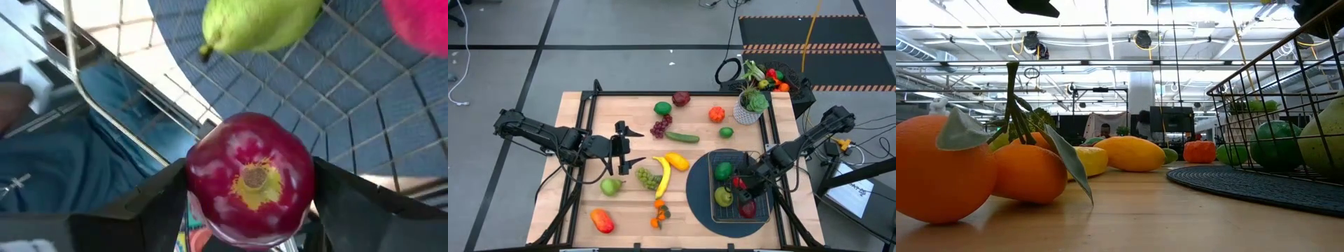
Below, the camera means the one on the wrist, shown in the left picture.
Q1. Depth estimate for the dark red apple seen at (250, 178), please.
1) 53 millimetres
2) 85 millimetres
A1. 2)

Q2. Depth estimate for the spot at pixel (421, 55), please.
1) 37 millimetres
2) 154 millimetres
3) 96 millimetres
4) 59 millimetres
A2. 2)

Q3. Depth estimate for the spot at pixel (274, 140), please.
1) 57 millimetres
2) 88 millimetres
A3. 2)

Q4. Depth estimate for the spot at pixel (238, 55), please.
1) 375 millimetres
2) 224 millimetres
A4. 2)

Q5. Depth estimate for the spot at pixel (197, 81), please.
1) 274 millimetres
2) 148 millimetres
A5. 1)

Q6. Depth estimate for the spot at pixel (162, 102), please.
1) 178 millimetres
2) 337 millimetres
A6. 2)

